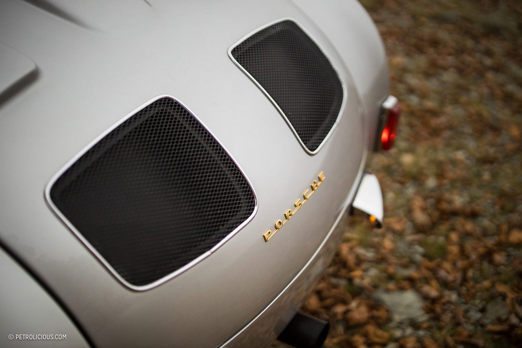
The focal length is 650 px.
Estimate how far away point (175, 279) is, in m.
1.02
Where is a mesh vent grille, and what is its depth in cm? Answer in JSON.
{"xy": [153, 193], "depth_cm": 103.7}
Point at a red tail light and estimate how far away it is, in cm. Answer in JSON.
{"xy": [390, 122], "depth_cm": 146.5}
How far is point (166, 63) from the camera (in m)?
1.10
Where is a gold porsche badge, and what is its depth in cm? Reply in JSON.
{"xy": [296, 207], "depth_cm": 114.6}
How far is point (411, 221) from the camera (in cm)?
186.0
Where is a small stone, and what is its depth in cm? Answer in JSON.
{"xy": [402, 303], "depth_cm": 164.9}
